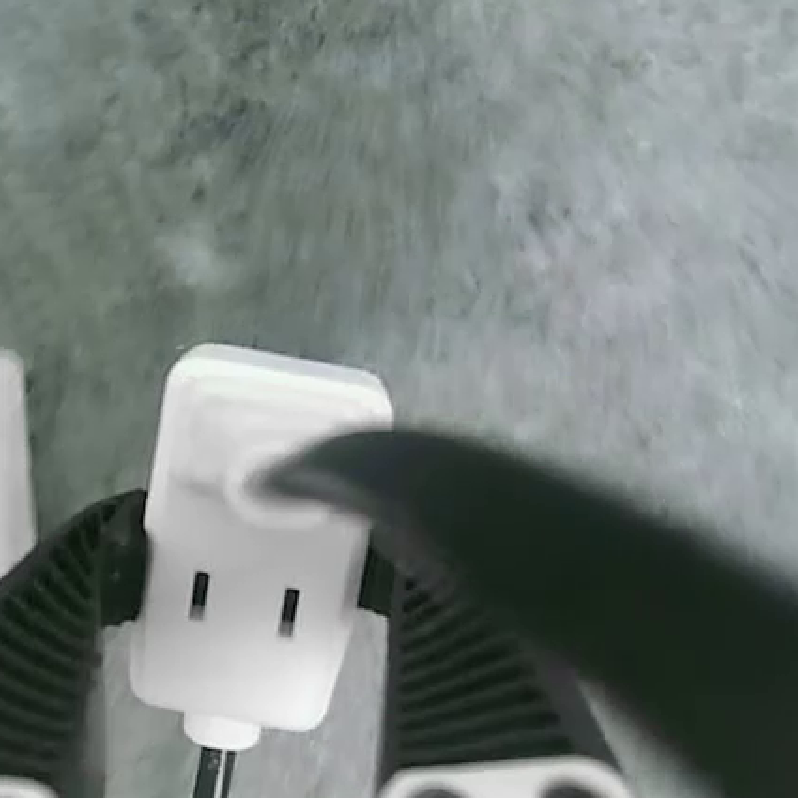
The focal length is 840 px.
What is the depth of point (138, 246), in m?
0.157
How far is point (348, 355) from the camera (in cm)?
16.6
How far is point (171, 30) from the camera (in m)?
0.154
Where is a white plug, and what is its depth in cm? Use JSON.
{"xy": [243, 631], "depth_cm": 12.3}
